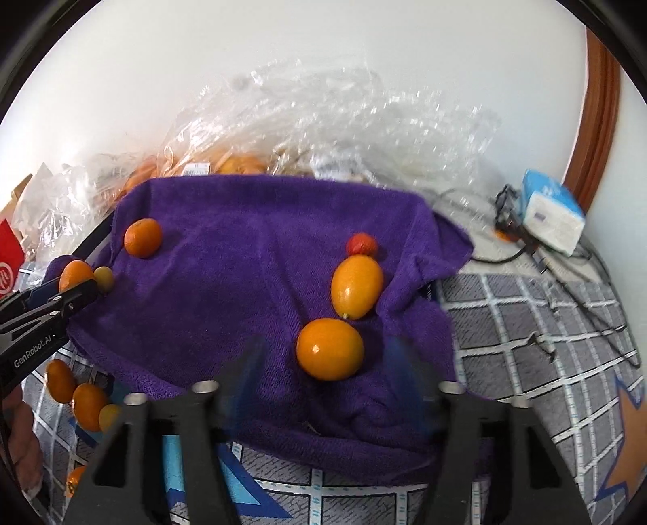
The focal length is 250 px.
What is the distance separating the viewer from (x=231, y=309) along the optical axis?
157 millimetres

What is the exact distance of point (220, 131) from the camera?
0.275 metres

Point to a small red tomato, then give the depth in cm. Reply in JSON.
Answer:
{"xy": [361, 244], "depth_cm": 17.7}

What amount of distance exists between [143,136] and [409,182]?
470 mm

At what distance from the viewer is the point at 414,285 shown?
0.446ft

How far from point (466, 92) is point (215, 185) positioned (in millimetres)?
365

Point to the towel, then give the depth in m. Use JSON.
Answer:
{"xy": [242, 282], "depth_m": 0.172}

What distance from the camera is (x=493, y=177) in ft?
1.087

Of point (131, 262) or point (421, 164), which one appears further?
point (421, 164)

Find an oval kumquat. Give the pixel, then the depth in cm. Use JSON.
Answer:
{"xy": [356, 286], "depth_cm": 14.2}

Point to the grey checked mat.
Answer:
(545, 343)

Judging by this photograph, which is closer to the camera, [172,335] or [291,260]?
[172,335]

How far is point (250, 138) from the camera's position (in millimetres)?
280

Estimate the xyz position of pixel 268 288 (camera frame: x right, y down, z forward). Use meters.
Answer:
(-0.041, 0.009, 0.169)

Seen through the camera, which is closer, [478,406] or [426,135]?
[478,406]

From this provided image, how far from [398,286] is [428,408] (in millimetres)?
82

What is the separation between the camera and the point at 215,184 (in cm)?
23.2

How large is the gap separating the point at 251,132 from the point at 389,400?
32.8 cm

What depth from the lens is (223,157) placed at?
267 millimetres

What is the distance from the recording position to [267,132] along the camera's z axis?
278 mm

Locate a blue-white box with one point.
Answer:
(552, 218)

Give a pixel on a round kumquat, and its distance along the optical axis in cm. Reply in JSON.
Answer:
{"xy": [330, 349], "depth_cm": 11.2}

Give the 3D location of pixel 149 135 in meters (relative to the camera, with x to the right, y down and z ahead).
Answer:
(-0.330, -0.257, 0.316)
